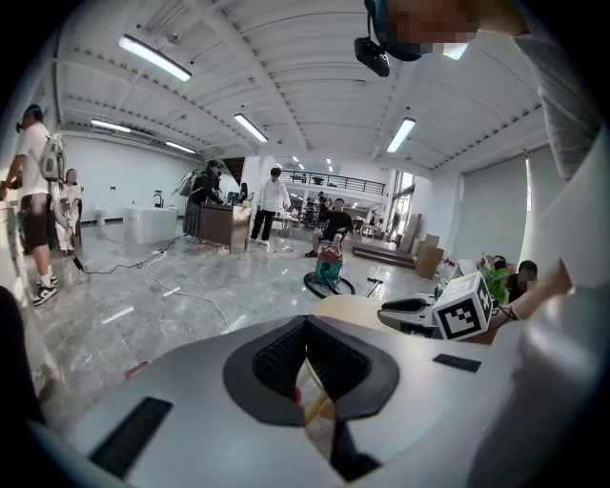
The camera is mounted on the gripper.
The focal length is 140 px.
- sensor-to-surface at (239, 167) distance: 5.14 m.
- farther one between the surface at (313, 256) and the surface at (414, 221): The surface at (414, 221).
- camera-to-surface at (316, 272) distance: 1.74 m.
